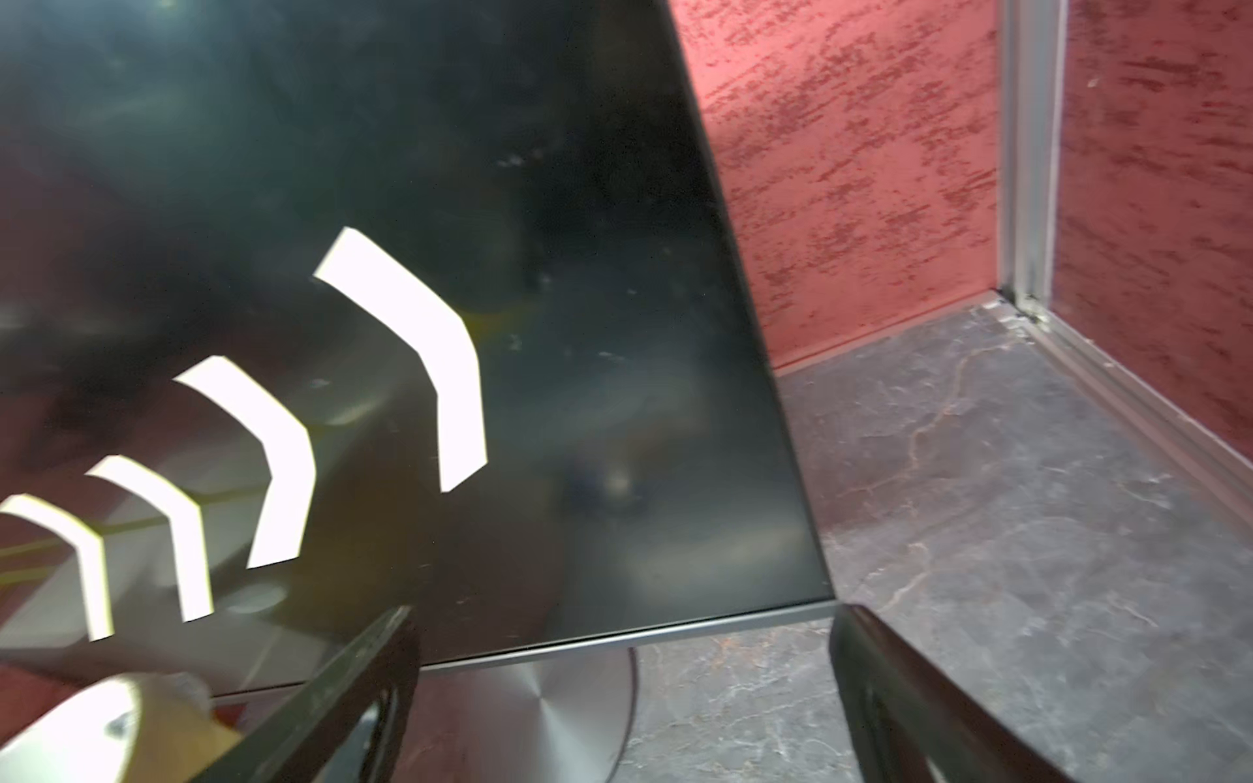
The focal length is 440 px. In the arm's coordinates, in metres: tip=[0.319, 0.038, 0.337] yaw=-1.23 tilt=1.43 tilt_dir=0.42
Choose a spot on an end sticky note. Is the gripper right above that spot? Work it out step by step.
End sticky note: pixel (434, 367)
Spot straight below the gripper: below the picture
Offset right in the picture ≈ -0.044 m
Offset up in the picture ≈ 0.069 m
Picture right, in the arm's axes = (cos(yaw), sin(yaw)) = (cos(-1.23), sin(-1.23)) = (0.334, -0.942)
Picture up, in the arm's axes = (-sin(yaw), cos(yaw)) = (0.942, 0.334)
Move = offset right · picture right + offset up · picture up = -0.044 · (0.334, -0.942) + 0.069 · (0.942, 0.334) = (0.050, 0.064) m
Target = tip + move = (0.319, 0.038) + (0.050, 0.064) = (0.369, 0.102) m
Length of the move = √(0.050² + 0.064²) = 0.081 m
Lined up (within 0.02 m)? 0.081 ≥ 0.02, so no
